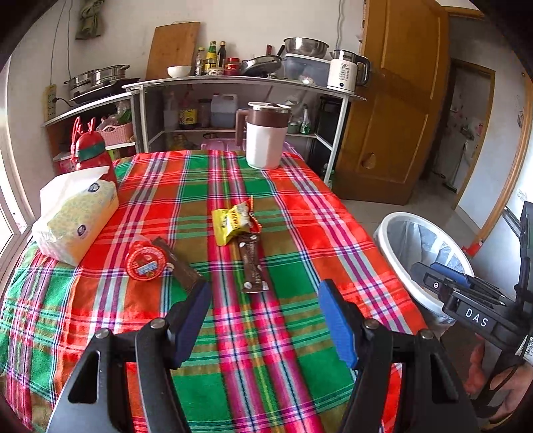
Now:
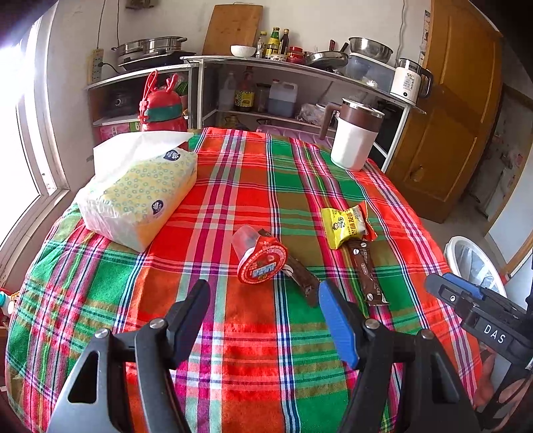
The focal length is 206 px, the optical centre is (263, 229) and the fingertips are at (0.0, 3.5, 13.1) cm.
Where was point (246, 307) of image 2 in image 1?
[138, 299]
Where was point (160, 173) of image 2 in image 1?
[84, 203]
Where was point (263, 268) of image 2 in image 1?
[146, 267]
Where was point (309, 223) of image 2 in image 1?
[203, 226]
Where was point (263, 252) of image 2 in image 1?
[138, 252]
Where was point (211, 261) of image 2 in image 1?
[119, 267]
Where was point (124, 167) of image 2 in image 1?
[60, 202]
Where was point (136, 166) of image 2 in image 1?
[68, 201]
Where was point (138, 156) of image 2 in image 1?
[69, 193]
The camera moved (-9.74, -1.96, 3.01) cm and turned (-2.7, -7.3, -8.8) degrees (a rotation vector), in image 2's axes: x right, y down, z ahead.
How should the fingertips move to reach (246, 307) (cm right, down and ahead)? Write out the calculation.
Match in image 1: (138, 299)
Lens distortion: too large to triangulate
Estimated depth: about 15.8 cm
Right of the camera: about -1.4 cm
Down from the camera: about 6.4 cm
From the fingertips = (right, down, depth) - fingertips = (-1.4, 6.4, 15.8) - (0.0, 3.5, 13.1) = (-1.4, 2.9, 2.7) cm
Would closing now pinch that exact spot? no
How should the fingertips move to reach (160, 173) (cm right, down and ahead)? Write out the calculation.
Match in image 1: (84, 203)
Lens distortion: too large to triangulate
Estimated depth: about 19.2 cm
Right of the camera: about -10.9 cm
Down from the camera: about -5.9 cm
From the fingertips = (right, down, depth) - fingertips = (-10.9, -5.9, 19.2) - (0.0, 3.5, 13.1) = (-10.9, -9.4, 6.1) cm
Would closing now pinch that exact spot? no
